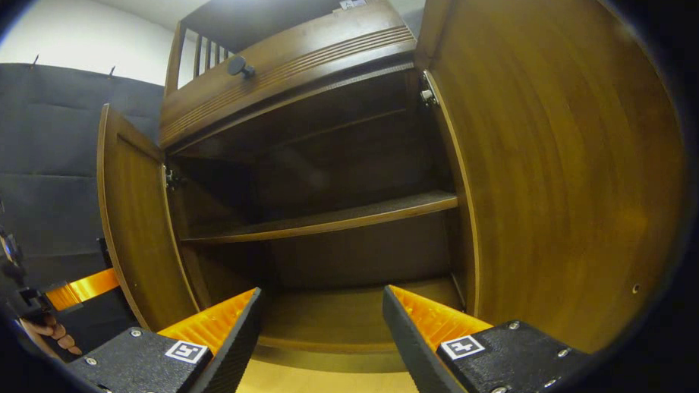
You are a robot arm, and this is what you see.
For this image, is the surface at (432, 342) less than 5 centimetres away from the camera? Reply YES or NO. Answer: NO
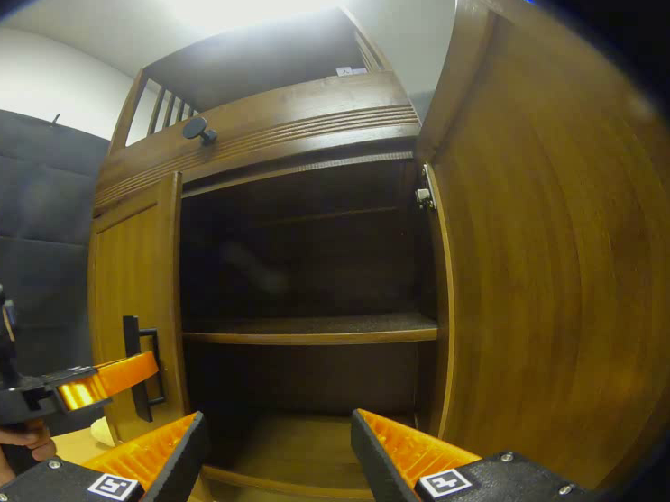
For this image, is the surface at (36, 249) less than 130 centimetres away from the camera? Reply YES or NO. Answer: YES
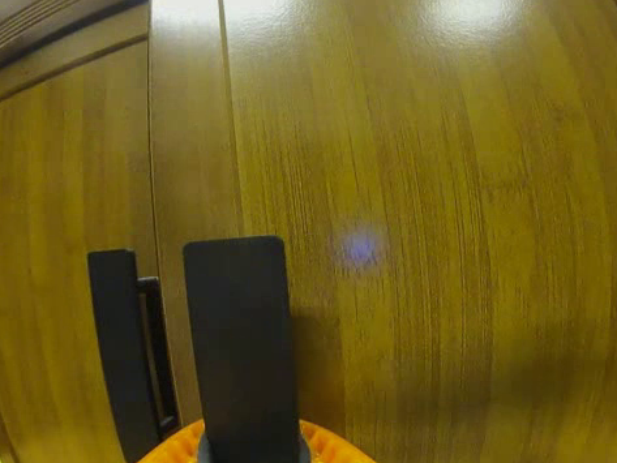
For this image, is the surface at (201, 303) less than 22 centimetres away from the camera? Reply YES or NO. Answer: YES
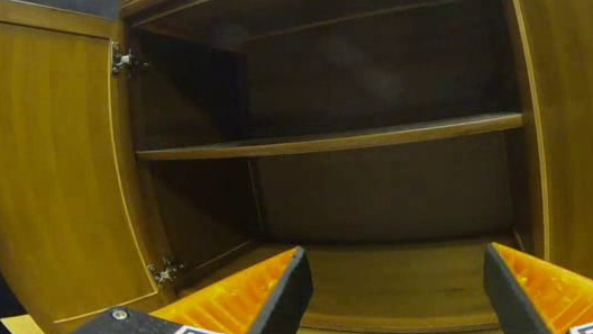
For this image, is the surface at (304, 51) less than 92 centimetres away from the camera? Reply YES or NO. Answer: YES
